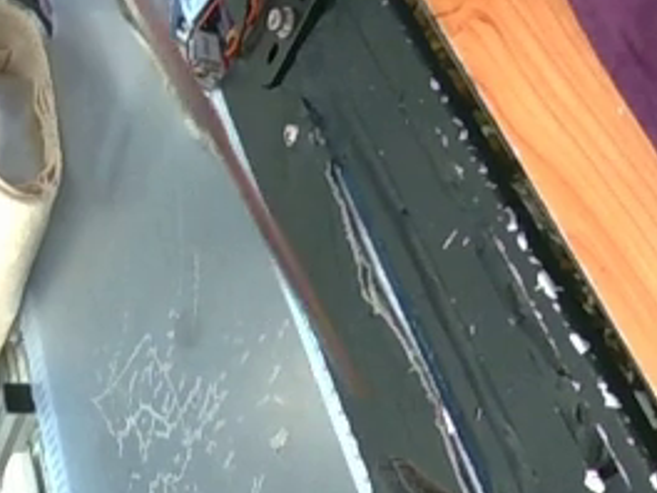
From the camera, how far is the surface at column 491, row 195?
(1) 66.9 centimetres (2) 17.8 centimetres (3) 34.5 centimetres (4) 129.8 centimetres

3

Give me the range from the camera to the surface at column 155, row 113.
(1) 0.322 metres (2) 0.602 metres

2

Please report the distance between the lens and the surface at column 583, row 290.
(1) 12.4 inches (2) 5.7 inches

1

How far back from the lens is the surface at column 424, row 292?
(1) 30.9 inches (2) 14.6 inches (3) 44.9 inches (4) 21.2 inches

2

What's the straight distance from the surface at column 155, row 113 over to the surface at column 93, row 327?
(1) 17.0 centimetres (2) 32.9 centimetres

1

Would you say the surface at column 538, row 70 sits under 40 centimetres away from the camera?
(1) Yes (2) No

1

